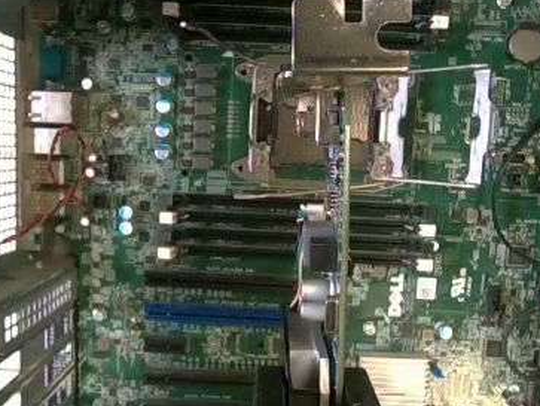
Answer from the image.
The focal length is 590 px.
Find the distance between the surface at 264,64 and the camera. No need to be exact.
336 mm.
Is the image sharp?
No, it looks somewhat soft and grainy, with fine details blurred.
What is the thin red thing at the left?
It is a thin red wire, curled into a loop.
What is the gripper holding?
It isn't clear that the gripper is holding anything, though a thin upright circuit board is in front of the view.
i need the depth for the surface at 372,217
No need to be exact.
342 mm.
